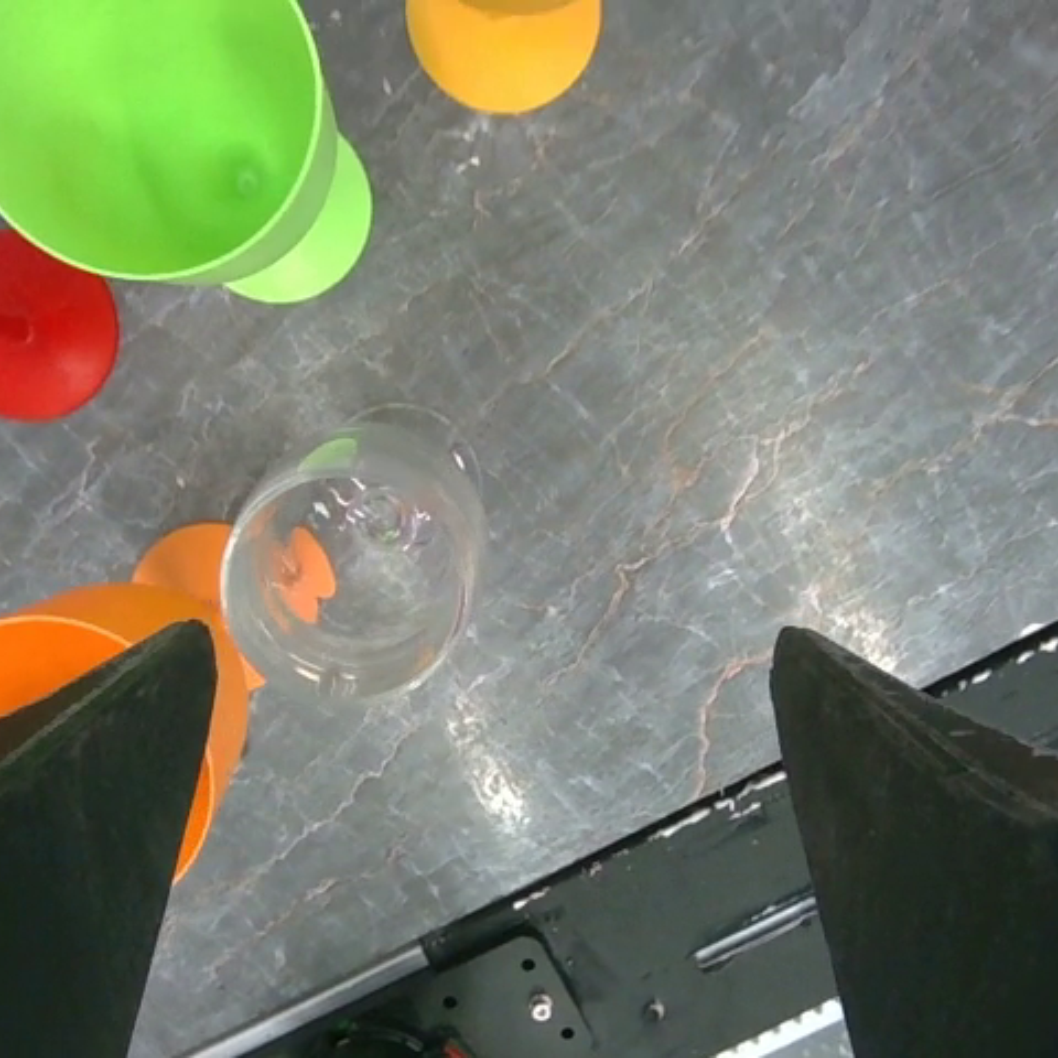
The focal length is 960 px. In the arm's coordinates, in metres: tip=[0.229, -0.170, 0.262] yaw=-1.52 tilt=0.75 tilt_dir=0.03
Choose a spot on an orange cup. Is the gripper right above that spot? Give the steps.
Orange cup: at (503, 49)
Going straight down, the gripper lands at: (489, 495)
Gap right in the image ≈ 0.007 m
Gap up in the image ≈ 0.172 m
Image right, in the arm's axes = (cos(yaw), sin(yaw)) = (cos(-1.52), sin(-1.52)) = (0.051, -0.999)
Image up, in the arm's axes = (-sin(yaw), cos(yaw)) = (0.999, 0.051)
Move = gap right × image right + gap up × image up = 0.007 × (0.051, -0.999) + 0.172 × (0.999, 0.051) = (0.172, 0.002) m
New position = tip + move = (0.229, -0.170) + (0.172, 0.002) = (0.401, -0.168) m
Distance to move = √(0.172² + 0.002²) = 0.172 m
Lined up (within 0.02 m)? 0.172 ≥ 0.02, so no
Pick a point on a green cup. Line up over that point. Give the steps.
Green cup: at (159, 155)
Going straight down, the gripper lands at: (489, 495)
Gap right in the image ≈ -0.103 m
Gap up in the image ≈ 0.116 m
Image right, in the arm's axes = (cos(yaw), sin(yaw)) = (cos(-1.52), sin(-1.52)) = (0.051, -0.999)
Image up, in the arm's axes = (-sin(yaw), cos(yaw)) = (0.999, 0.051)
Move = gap right × image right + gap up × image up = -0.103 × (0.051, -0.999) + 0.116 × (0.999, 0.051) = (0.111, 0.109) m
New position = tip + move = (0.229, -0.170) + (0.111, 0.109) = (0.340, -0.061) m
Distance to move = √(0.111² + 0.109²) = 0.156 m
Already lined up (within 0.02 m)? 0.156 ≥ 0.02, so no
